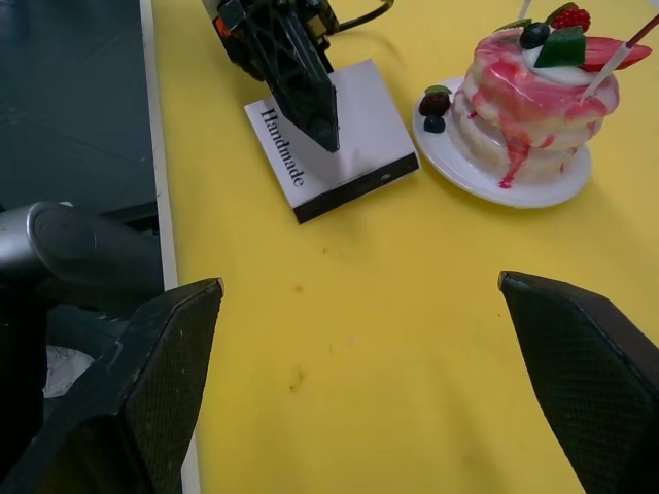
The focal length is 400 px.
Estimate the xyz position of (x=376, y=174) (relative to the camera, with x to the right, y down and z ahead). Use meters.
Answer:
(0.028, -0.044, 0.239)

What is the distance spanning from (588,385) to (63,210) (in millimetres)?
410

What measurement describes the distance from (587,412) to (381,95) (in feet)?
0.695

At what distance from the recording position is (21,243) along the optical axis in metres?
0.317

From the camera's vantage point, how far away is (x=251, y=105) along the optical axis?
0.236 metres

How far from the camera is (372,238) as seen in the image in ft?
0.756

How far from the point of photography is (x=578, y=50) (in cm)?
19.7

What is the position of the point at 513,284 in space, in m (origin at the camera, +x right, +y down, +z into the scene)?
(0.045, 0.008, 0.097)

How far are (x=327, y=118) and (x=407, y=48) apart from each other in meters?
0.191

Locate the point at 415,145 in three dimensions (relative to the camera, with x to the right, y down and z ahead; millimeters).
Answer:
(58, -70, 271)

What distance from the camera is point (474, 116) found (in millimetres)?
235

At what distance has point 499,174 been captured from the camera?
9.40 inches

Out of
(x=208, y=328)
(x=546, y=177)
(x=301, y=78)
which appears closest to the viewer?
(x=208, y=328)

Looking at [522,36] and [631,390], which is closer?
[631,390]

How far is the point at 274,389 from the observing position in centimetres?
18.4

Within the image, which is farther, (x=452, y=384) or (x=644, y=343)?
(x=452, y=384)

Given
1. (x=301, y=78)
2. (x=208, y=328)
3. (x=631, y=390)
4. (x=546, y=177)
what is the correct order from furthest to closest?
(x=546, y=177)
(x=301, y=78)
(x=208, y=328)
(x=631, y=390)

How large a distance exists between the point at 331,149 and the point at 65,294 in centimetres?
30.7

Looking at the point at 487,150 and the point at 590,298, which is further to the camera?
the point at 487,150

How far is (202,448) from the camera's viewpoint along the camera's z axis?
0.552ft

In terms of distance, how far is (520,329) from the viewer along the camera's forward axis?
0.095m

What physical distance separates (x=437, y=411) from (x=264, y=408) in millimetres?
78

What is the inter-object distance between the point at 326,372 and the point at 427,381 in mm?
48
